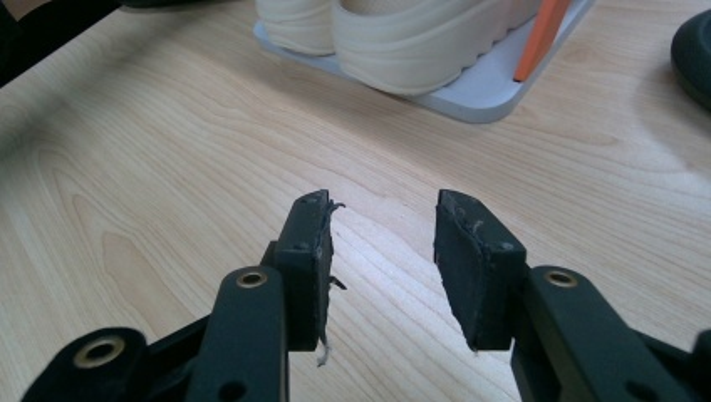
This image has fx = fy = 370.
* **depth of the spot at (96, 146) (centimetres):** 31
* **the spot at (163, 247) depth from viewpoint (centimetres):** 23
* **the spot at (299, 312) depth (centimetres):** 8
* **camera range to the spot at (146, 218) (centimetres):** 25
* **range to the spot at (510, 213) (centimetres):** 19
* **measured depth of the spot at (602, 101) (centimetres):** 21
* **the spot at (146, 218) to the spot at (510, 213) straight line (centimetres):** 23
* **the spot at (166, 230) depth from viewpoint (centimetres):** 24
